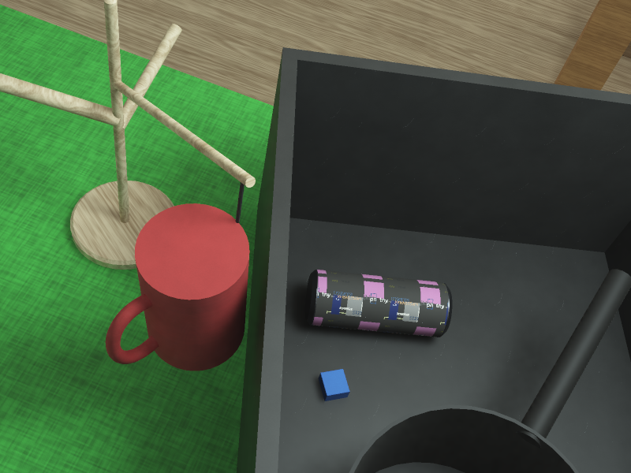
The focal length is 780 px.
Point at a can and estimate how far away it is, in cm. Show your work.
Position in the image: (378, 303)
Opposite edges: (306, 296), (451, 311)
Span in the image = √((451 - 306)² + (311 - 296)²) = 146 px
True span ≈ 13.6 cm
Depth = focal length × true span / span in the image = 780 × 13.6 / 146 = 72.7 cm
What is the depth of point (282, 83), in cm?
63.4
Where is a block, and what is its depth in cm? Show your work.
Position in the image: (334, 385)
Opposite edges: (331, 370), (336, 399)
Span in the image = √((336 - 331)² + (399 - 370)²) = 29 px
True span ≈ 2.6 cm
Depth = focal length × true span / span in the image = 780 × 2.6 / 29 = 69.9 cm
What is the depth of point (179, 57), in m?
2.00
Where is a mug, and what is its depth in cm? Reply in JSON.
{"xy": [188, 288], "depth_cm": 50.9}
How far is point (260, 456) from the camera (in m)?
0.45
